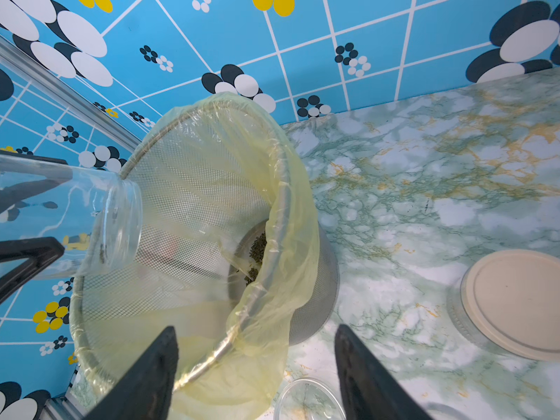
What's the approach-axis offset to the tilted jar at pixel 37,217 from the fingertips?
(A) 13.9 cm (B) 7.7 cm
B

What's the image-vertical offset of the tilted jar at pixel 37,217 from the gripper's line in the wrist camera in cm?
0.9 cm up

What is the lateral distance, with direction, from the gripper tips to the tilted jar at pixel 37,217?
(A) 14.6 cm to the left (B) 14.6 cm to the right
A

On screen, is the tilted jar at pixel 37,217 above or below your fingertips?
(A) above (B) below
A

